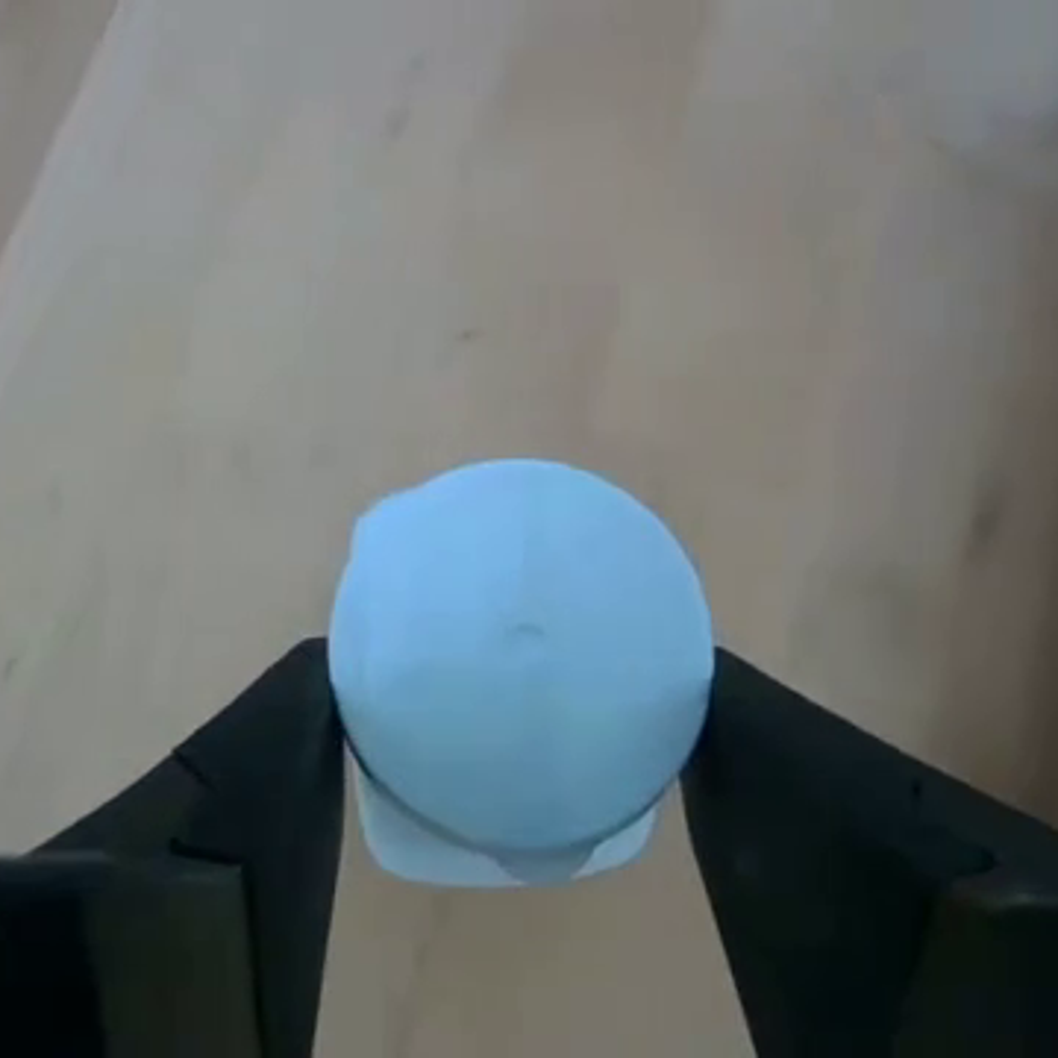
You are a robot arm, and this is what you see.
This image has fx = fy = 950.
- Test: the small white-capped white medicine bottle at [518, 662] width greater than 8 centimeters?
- No.
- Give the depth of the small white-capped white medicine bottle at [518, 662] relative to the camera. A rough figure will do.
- I'd estimate 9 centimeters.
